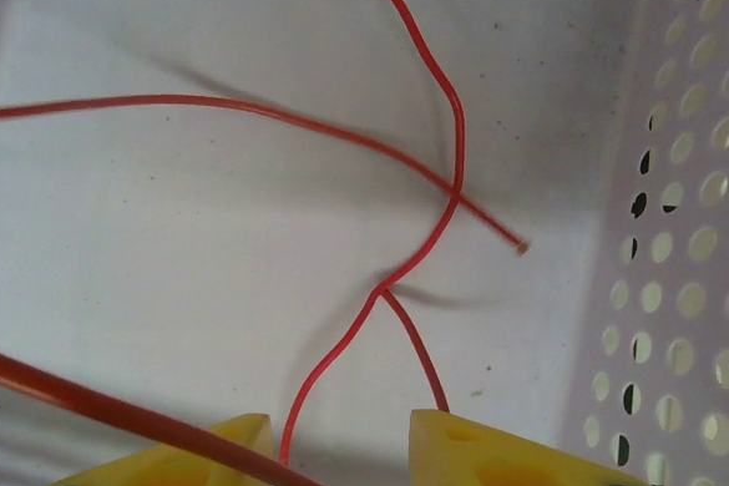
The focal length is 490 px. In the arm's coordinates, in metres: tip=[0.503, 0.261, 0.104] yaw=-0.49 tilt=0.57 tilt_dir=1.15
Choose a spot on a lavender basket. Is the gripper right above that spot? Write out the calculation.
Lavender basket: pixel (667, 264)
Where the gripper would land: (348, 375)
Error right in the image ~ 0.093 m
Error up in the image ~ 0.036 m
Image right, in the arm's axes = (cos(yaw), sin(yaw)) = (cos(-0.49), sin(-0.49)) = (0.882, -0.471)
Image up, in the arm's axes = (-sin(yaw), cos(yaw)) = (0.471, 0.882)
Move = error right * image right + error up * image up = 0.093 * (0.882, -0.471) + 0.036 * (0.471, 0.882) = (0.099, -0.012) m
New position = tip + move = (0.503, 0.261) + (0.099, -0.012) = (0.602, 0.249) m
Length of the move = sqrt(0.099**2 + (-0.012)**2) = 0.100 m
Lined up (within 0.02 m)? 0.100 >= 0.02, so no
